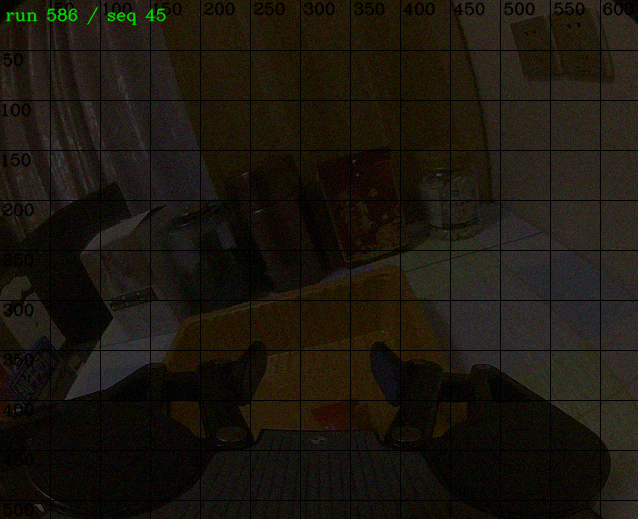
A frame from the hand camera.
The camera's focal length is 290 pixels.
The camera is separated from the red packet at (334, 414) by 23 cm.
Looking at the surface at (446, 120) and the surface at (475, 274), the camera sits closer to the surface at (475, 274).
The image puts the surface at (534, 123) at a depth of 32 cm.
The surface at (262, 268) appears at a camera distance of 46 cm.
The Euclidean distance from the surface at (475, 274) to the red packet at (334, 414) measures 26 cm.
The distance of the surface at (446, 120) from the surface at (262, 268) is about 41 cm.
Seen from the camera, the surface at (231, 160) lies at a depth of 46 cm.
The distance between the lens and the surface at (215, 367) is 9 cm.
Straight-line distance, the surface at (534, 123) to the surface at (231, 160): 49 cm.
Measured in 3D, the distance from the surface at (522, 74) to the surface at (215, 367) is 51 cm.
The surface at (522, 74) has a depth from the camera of 28 cm.
